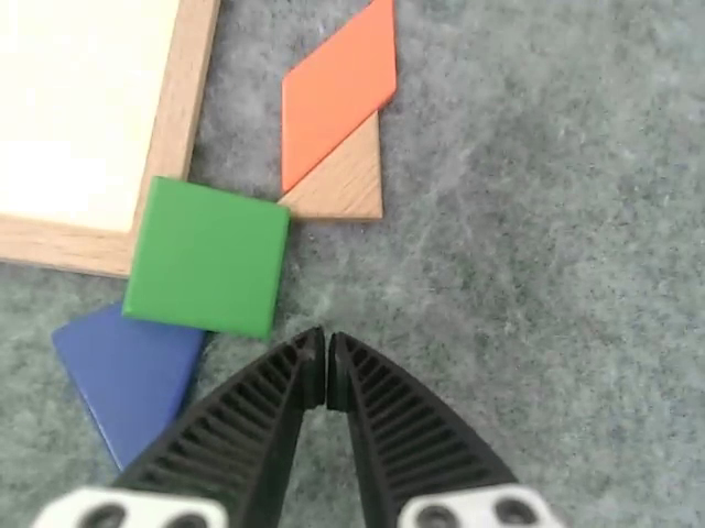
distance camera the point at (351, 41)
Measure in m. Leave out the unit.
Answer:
0.158
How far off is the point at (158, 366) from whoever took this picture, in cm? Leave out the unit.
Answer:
13.0
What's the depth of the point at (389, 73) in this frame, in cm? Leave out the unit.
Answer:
15.7
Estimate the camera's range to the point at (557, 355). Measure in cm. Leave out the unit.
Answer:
15.9
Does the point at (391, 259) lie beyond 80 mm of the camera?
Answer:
Yes.
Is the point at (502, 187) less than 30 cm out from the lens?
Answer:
Yes.
